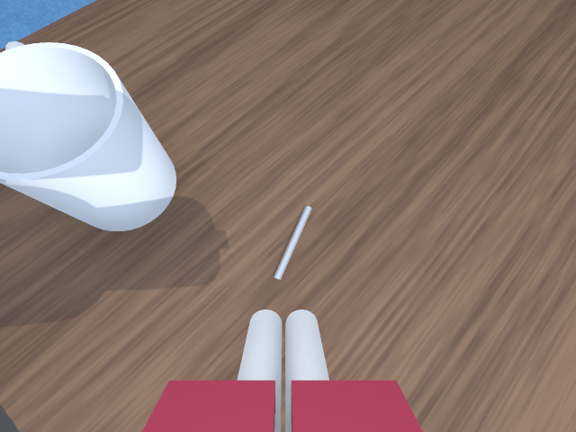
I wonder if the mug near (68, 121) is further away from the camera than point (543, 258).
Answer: Nope
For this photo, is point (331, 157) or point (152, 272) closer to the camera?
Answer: point (152, 272)
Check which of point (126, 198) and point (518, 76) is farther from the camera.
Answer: point (518, 76)
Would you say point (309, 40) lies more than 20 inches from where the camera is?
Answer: Nope
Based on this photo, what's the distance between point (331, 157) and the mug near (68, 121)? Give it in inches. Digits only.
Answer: 7.2
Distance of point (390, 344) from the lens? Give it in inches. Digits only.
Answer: 7.5
